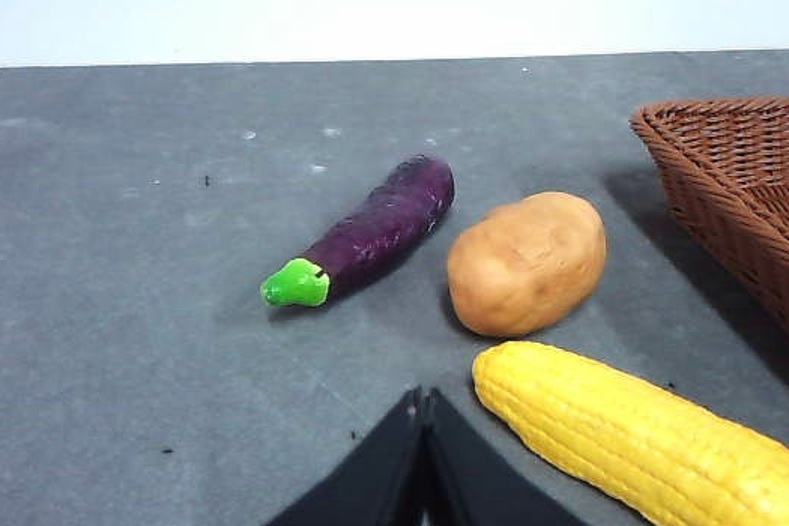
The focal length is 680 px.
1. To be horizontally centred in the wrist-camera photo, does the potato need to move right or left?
Left.
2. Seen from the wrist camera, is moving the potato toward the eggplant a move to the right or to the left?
Left.
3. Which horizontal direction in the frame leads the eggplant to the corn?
Right.
